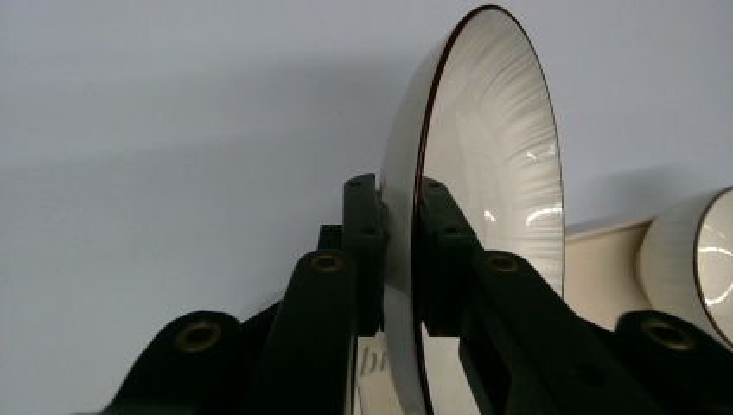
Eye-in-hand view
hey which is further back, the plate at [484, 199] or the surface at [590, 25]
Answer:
the surface at [590, 25]
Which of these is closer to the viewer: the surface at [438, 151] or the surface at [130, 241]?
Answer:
the surface at [438, 151]
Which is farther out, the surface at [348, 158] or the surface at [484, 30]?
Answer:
the surface at [348, 158]
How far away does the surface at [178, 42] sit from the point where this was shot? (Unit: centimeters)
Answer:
~23.9 cm
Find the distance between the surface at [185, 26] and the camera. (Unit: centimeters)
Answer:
~24.1 cm
